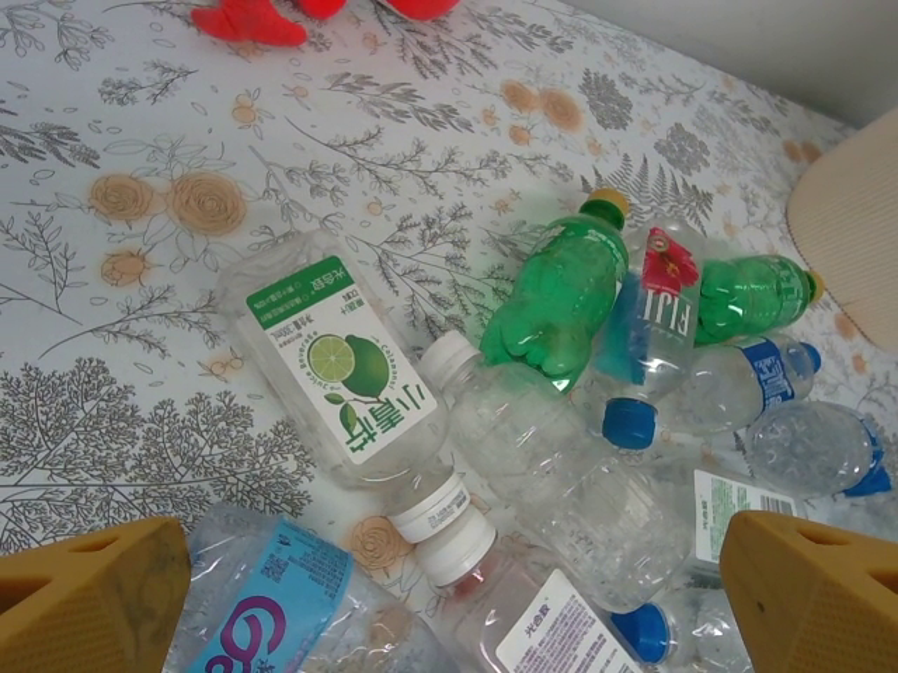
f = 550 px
Seen from the wrist camera, should the robot steer its gripper right or left to retreat from the red plush toy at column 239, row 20? Return JSON. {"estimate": "right"}
Would tapping the red plush toy from the right move it closer to the middle of the image? Return JSON. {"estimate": "no"}
If the robot must leave behind whichever item appears nearer the bottom of the photo, which of the green bottle at column 553, row 314 or the red plush toy does it take? Return JSON. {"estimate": "the red plush toy"}
Would telling the robot to swing its gripper rightward in the camera frame send it toward it or away from it, with respect to the green bottle at column 553, row 314? Return JSON. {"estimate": "toward it"}
